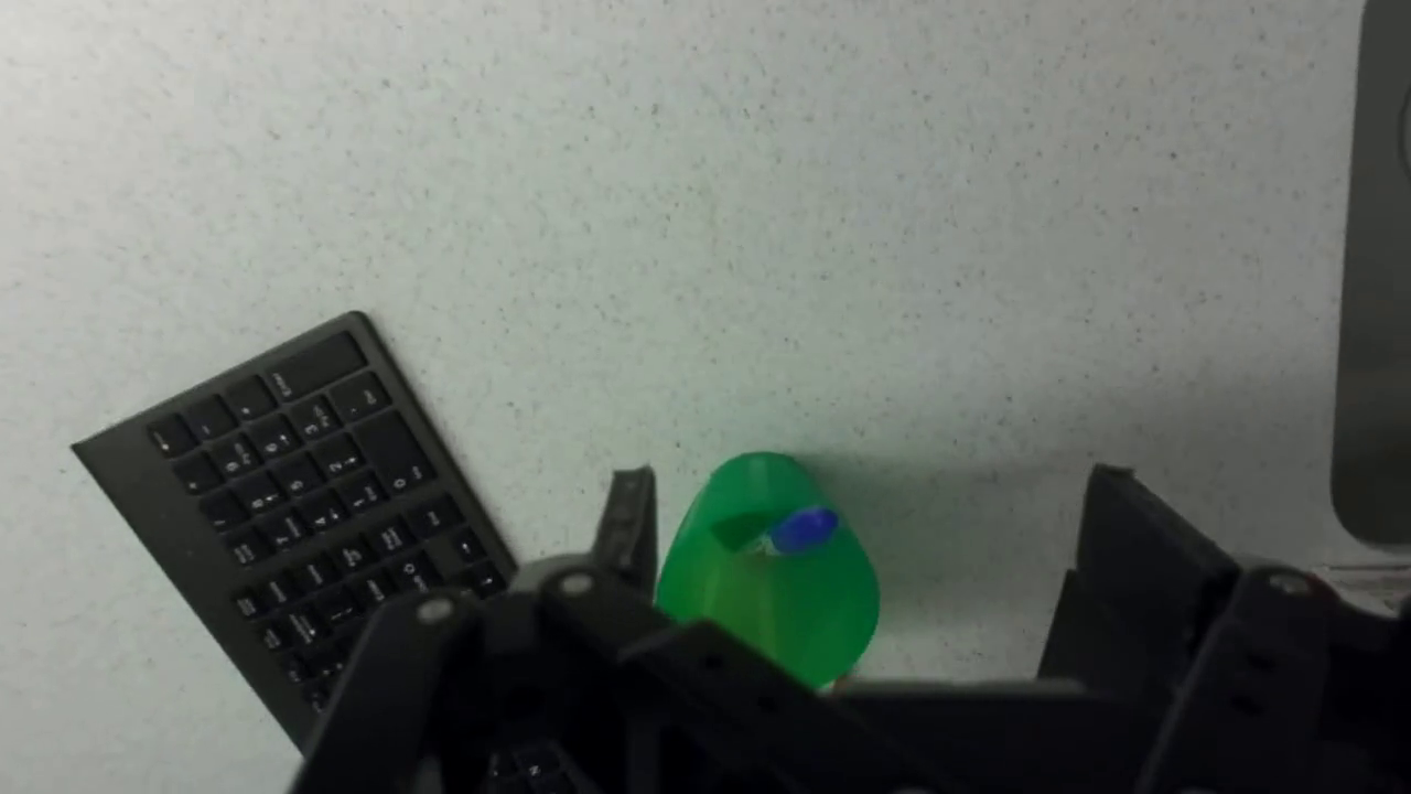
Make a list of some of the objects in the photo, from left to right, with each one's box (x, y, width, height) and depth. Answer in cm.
1. black keyboard: [74, 313, 500, 479], 34.5 cm
2. green plastic cup: [656, 452, 224, 236], 27.9 cm
3. blue pen: [750, 506, 90, 50], 27.1 cm

